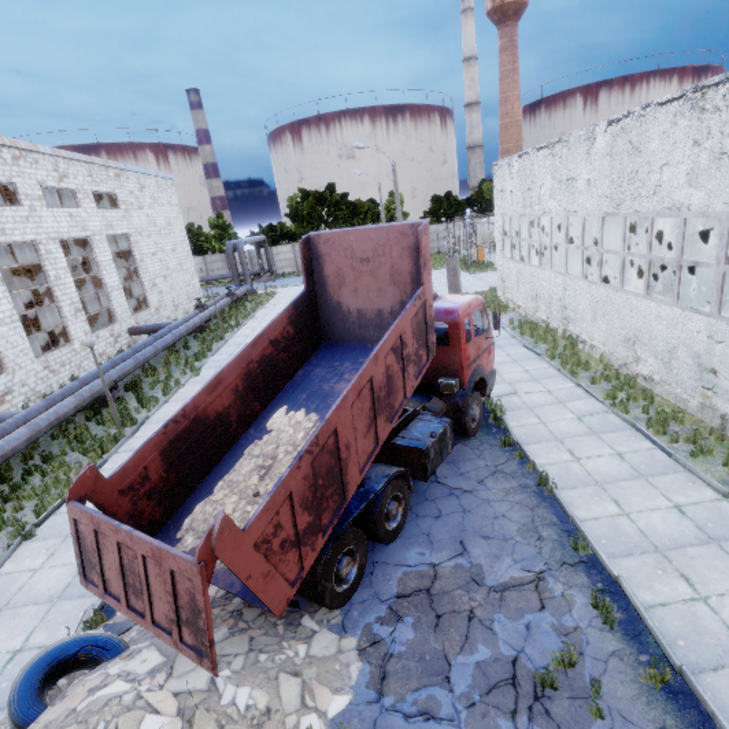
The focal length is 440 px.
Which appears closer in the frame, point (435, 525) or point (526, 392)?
point (435, 525)

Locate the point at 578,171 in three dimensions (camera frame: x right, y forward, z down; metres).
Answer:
(7.79, 15.41, -6.96)

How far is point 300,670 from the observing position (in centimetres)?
627

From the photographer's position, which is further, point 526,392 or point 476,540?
point 526,392

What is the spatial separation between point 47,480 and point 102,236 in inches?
768

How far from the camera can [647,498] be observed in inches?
339

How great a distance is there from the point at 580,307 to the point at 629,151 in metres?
5.93

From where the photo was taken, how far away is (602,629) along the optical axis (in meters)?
6.23

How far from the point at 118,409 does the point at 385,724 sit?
1577 cm

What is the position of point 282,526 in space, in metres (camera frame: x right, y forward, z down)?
(-1.03, 5.73, 2.09)

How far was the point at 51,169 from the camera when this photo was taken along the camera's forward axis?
23577 mm

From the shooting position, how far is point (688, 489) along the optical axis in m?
8.64

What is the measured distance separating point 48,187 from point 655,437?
28.7m

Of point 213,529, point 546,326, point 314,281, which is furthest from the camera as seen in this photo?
point 546,326

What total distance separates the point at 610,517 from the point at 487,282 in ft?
89.3

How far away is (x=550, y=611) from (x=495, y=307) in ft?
62.1

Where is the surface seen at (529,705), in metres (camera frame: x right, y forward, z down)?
(2.11, 5.47, 4.32)

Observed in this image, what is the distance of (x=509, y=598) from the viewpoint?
22.9 ft

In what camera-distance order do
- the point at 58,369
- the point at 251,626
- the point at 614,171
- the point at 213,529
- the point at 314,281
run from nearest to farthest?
the point at 213,529 < the point at 251,626 < the point at 314,281 < the point at 614,171 < the point at 58,369

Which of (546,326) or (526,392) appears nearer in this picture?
(526,392)

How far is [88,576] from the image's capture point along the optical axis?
6564mm

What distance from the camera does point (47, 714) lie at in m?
5.54

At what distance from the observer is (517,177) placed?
21.3m
